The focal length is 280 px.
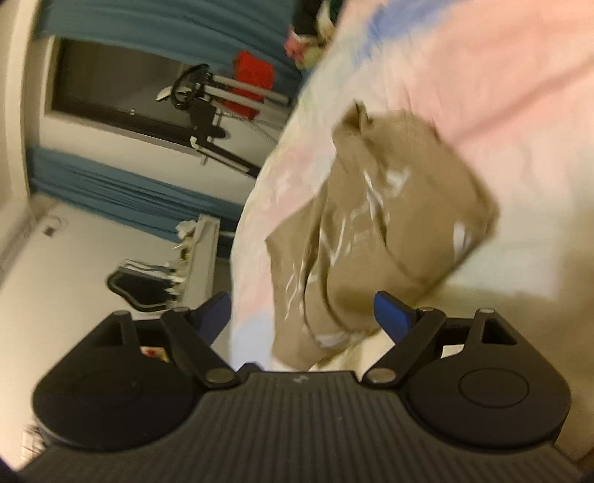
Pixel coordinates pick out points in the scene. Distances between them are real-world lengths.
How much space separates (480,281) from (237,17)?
161.5 centimetres

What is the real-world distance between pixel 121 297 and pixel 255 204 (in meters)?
1.57

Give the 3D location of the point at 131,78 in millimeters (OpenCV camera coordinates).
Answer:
(-1192, -1075, 1440)

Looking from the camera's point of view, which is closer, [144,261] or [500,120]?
[500,120]

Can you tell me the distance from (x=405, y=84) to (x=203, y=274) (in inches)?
64.70

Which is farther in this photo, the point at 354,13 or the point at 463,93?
the point at 354,13

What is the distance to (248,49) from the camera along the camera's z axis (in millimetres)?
1282

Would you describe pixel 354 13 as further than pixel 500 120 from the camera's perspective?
Yes

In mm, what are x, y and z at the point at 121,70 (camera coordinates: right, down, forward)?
(-1250, -1129, 1365)

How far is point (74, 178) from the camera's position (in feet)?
5.33

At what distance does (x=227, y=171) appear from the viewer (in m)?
2.02

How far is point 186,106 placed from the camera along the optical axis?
0.99 meters

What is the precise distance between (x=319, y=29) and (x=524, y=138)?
1.15 meters

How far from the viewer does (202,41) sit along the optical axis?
3.960ft

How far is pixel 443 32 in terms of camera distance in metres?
0.22

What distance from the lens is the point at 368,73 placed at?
356 mm

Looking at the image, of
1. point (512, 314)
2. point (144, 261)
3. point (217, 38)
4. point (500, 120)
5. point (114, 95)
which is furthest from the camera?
point (144, 261)

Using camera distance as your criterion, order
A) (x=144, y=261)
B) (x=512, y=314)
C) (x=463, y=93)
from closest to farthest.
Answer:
(x=512, y=314) → (x=463, y=93) → (x=144, y=261)

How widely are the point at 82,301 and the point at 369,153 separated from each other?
2035 mm

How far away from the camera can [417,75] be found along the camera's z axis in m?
0.26

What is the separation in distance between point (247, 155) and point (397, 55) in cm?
168.4

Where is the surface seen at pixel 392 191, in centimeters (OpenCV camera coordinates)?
(5.7, -2.5, 16.4)

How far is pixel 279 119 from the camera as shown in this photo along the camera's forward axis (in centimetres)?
120.4
